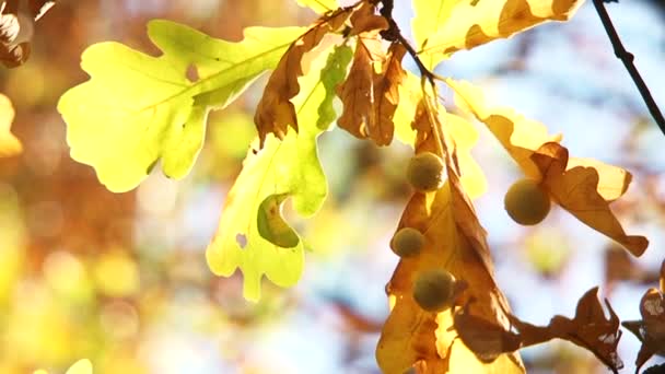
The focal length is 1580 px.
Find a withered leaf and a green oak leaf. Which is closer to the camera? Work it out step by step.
Withered leaf: at (556, 165), depth ≈ 53.3 cm
Green oak leaf: at (276, 186), depth ≈ 60.4 cm
Comparison: 53.3 < 60.4
Closer: withered leaf
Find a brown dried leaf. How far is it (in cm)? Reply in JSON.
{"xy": [287, 80], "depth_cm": 54.6}
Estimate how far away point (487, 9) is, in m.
0.550
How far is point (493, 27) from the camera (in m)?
0.547
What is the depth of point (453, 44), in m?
0.558
